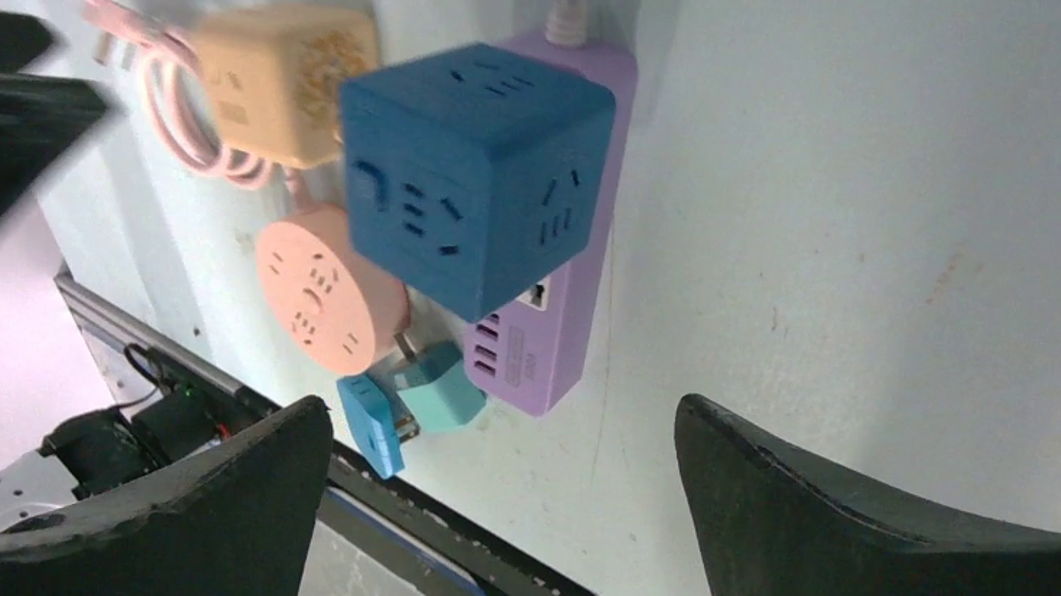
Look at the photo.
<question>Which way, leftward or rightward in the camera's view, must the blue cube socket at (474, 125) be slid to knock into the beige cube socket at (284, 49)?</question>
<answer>Leftward</answer>
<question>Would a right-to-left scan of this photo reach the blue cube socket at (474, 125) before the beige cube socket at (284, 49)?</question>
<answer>Yes</answer>
